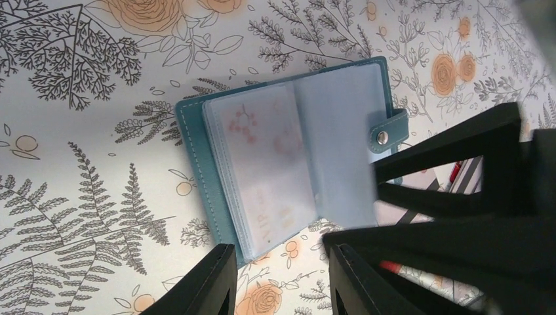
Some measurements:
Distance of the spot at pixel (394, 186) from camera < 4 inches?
No.
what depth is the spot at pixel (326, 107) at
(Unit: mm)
Around 188 millimetres.
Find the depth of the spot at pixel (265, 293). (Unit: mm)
195 millimetres.
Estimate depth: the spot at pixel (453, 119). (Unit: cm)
The camera is 28.3 centimetres from the spot at pixel (453, 119).
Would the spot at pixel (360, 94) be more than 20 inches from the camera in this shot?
No.
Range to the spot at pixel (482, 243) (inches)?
Depth: 3.0 inches.
